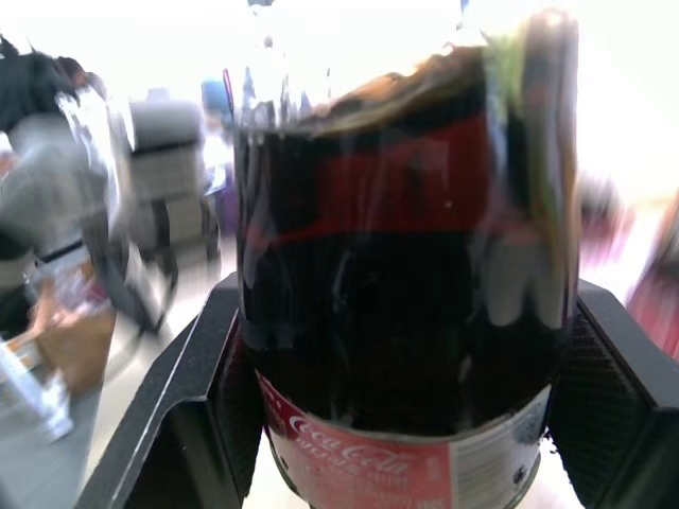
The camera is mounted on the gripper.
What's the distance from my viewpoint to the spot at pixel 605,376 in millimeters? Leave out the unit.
60
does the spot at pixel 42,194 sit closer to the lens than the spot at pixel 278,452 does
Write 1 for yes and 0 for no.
0
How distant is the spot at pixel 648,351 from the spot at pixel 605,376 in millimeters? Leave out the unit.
7
